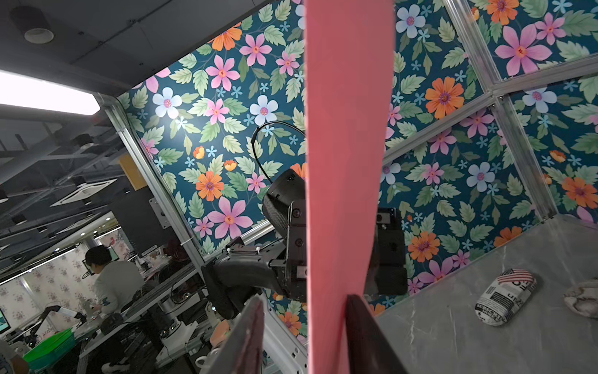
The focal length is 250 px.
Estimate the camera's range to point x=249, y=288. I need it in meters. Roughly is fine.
0.50m
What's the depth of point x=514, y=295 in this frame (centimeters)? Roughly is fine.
57cm
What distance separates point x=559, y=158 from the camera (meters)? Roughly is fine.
0.67m
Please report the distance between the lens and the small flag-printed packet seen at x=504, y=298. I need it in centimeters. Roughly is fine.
58cm
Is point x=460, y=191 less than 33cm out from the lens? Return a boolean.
False
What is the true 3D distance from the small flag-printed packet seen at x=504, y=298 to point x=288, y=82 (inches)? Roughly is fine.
29in
